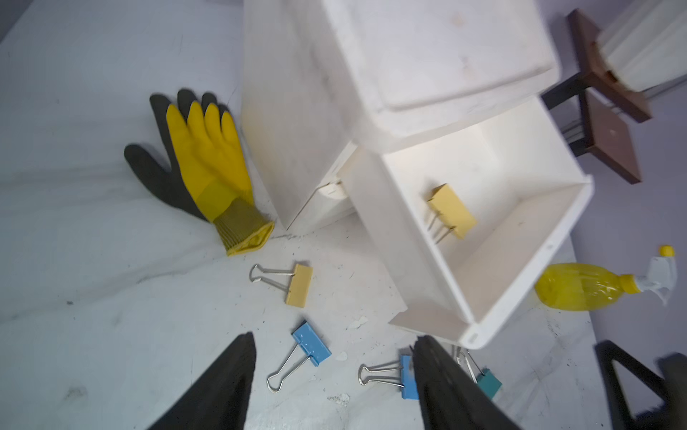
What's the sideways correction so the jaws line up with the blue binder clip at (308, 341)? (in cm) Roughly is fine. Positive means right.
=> -4
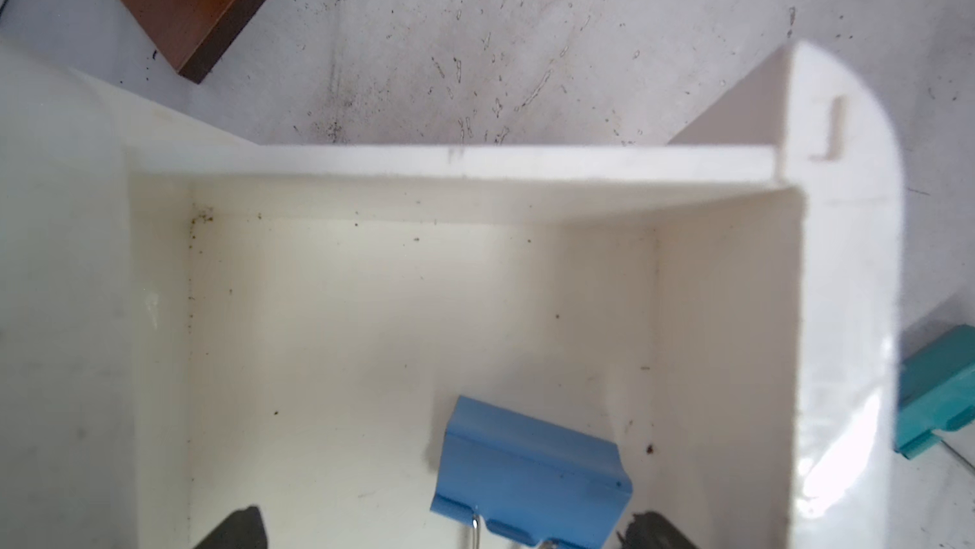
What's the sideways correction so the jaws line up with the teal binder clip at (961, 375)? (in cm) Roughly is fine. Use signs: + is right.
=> 20
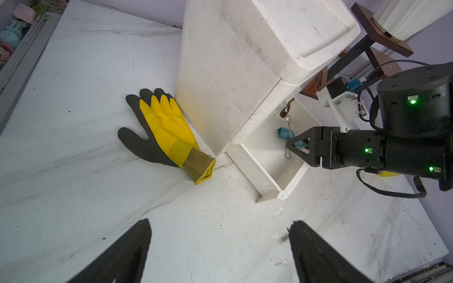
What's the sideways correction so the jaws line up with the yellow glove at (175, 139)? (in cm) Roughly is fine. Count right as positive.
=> -10
